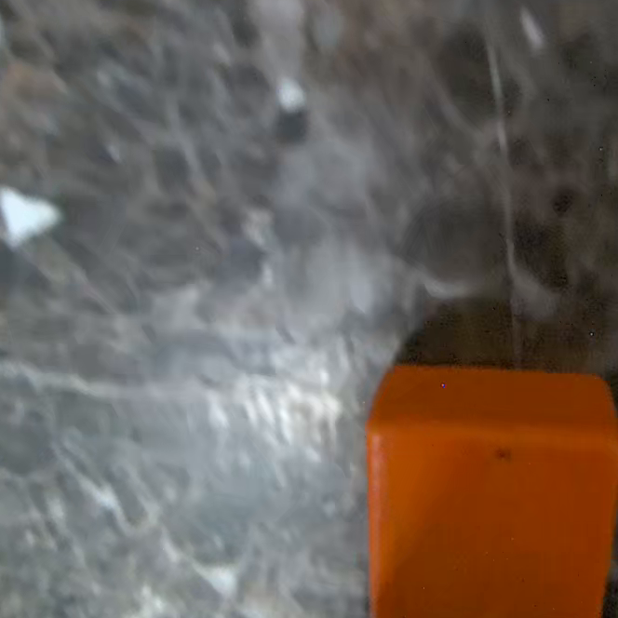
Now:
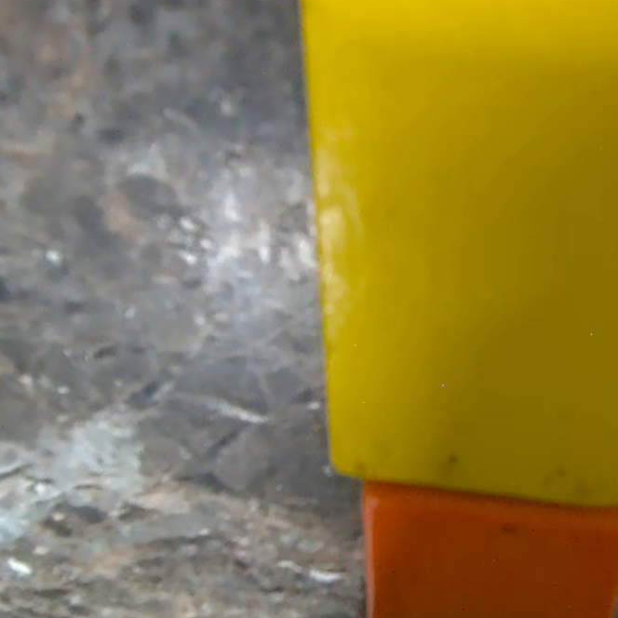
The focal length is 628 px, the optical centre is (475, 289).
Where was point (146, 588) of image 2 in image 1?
out of view
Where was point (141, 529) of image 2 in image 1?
out of view
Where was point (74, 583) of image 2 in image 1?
out of view
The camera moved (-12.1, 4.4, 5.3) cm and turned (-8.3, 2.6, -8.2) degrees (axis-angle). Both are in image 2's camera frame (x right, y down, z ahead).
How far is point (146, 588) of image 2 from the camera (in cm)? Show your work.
Same point in image 1: out of view, so can't triangulate
Depth ≈ 10.0 cm
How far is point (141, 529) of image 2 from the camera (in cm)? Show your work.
Same point in image 1: out of view, so can't triangulate
Depth ≈ 9.3 cm
